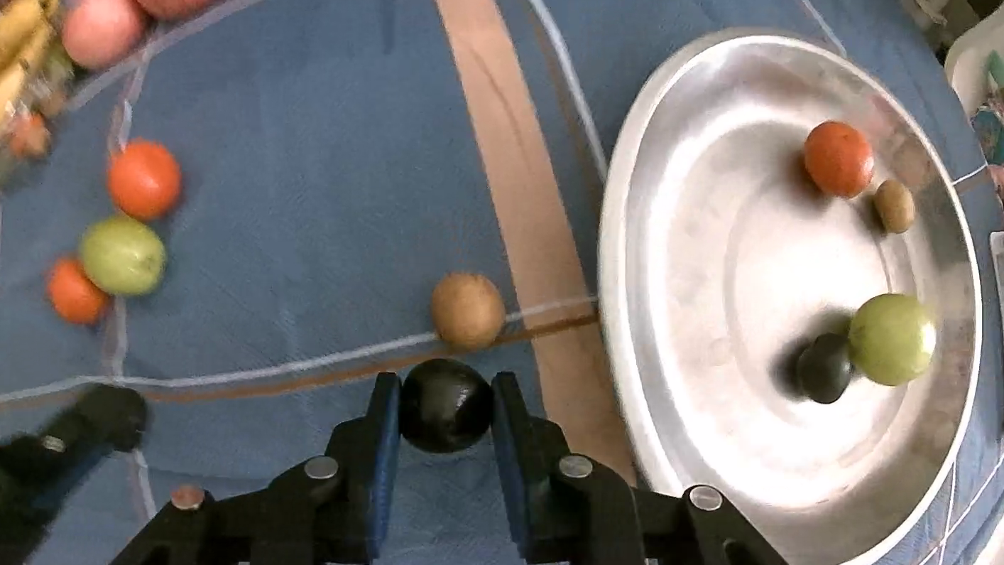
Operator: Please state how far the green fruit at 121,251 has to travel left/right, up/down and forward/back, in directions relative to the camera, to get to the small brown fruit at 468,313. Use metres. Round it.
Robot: 0.15 to the right, 0.02 down, 0.02 back
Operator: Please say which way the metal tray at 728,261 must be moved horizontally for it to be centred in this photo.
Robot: left
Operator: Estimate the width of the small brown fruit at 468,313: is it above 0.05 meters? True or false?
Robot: false
